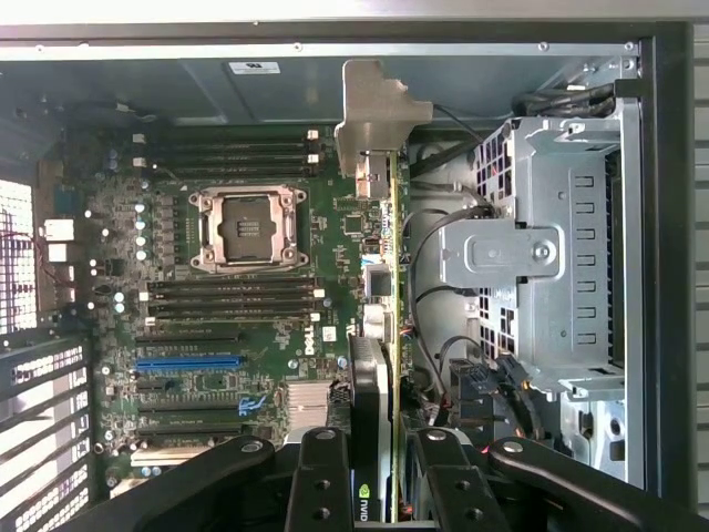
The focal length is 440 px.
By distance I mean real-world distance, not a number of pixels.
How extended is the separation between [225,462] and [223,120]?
34.0 cm

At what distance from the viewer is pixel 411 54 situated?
9.47 inches

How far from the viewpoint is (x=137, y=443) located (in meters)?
0.379

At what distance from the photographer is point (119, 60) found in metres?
0.237

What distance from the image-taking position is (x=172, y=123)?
1.231ft

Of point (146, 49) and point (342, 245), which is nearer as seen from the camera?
point (146, 49)

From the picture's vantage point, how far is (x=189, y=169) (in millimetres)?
380

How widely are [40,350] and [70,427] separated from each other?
0.076 meters

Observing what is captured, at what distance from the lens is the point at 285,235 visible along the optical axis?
1.252 feet

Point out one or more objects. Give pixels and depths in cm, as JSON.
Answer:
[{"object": "gpu", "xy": [374, 388], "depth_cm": 13.4}, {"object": "grey drive cage", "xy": [554, 255], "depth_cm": 31.3}, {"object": "motherboard", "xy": [111, 221], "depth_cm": 38.0}, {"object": "CPU socket", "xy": [246, 228], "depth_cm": 38.2}]

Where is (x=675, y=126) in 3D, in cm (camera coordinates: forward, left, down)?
(24.4, -18.2, -8.2)

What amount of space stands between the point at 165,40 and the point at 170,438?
1.040 ft

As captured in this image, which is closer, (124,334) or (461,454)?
(461,454)

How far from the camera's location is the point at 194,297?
38.0 centimetres

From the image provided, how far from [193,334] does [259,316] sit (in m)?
0.060

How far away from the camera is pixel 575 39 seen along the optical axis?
242 millimetres

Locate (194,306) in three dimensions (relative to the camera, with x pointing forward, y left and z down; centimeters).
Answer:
(38.0, 13.9, 3.1)

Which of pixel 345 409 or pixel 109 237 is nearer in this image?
pixel 345 409
